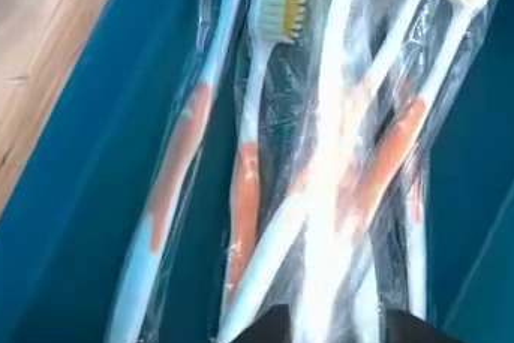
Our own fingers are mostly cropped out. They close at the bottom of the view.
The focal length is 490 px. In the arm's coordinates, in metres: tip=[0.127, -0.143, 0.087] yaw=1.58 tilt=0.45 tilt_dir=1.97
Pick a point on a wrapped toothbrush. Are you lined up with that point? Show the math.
Wrapped toothbrush: pixel (328, 223)
Where the gripper would land: (246, 265)
Offset right in the picture ≈ 0.028 m
Offset up in the picture ≈ 0.014 m
Picture right, in the arm's axes = (cos(yaw), sin(yaw)) = (cos(1.58), sin(1.58)) = (-0.009, 1.000)
Picture up, in the arm's axes = (-sin(yaw), cos(yaw)) = (-1.000, -0.009)
Move = offset right × picture right + offset up × picture up = 0.028 × (-0.009, 1.000) + 0.014 × (-1.000, -0.009) = (-0.014, 0.028) m
Target = tip + move = (0.127, -0.143) + (-0.014, 0.028) = (0.113, -0.115) m
Distance to move = √((-0.014)² + 0.028²) = 0.031 m
Lined up (within 0.02 m)? 0.031 ≥ 0.02, so no
